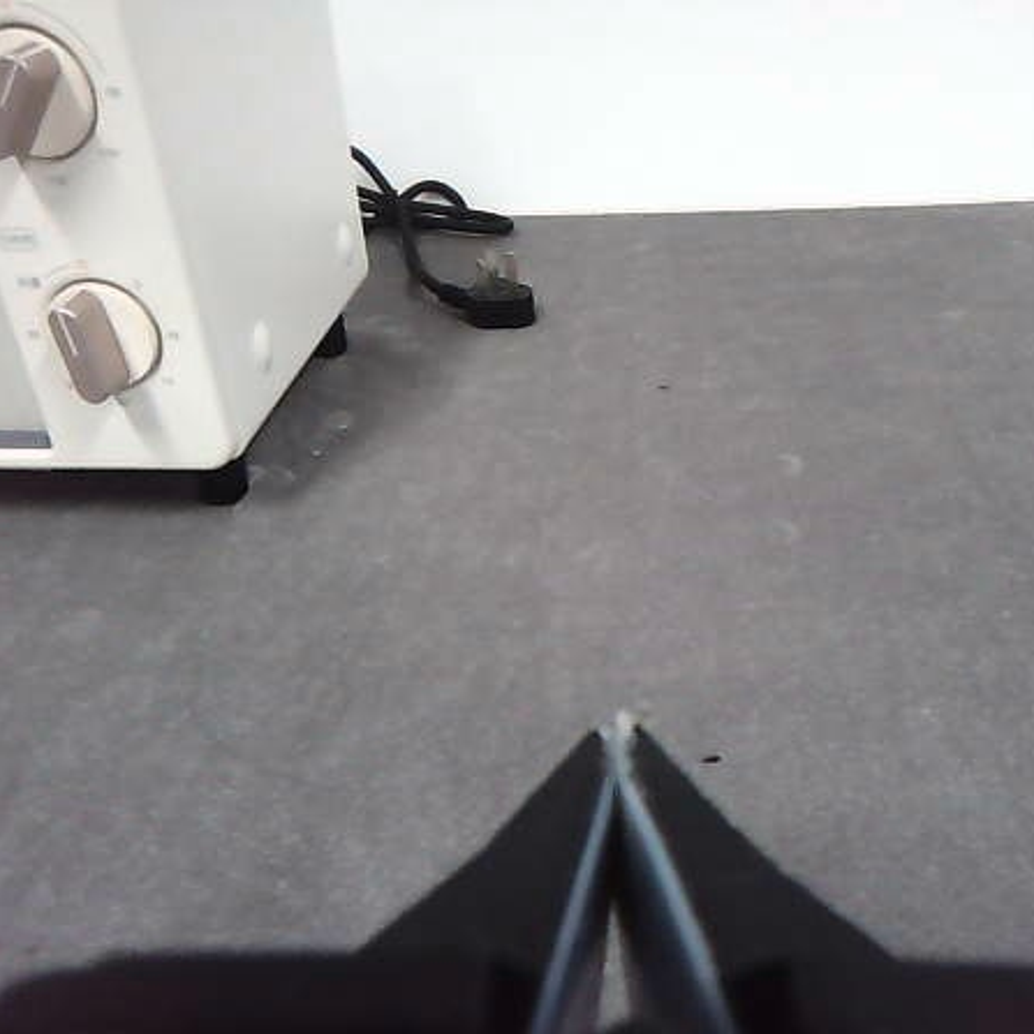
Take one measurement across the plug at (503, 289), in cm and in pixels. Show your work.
True size ≈ 3.3 cm
Edges: (470, 289), (530, 289)
Size in pixels = 530 − 470 = 60 px
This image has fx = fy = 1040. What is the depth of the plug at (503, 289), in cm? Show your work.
Distance = focal length × true size ÷ size in pixels = 1040 × 3.3 ÷ 60 = 57.2 cm
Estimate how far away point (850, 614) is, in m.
0.34
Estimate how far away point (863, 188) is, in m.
0.72
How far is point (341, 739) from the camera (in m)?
0.30
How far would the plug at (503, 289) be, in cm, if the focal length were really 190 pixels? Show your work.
Distance = focal length × true size ÷ size in pixels = 190 × 3.3 ÷ 60 = 10.4 cm
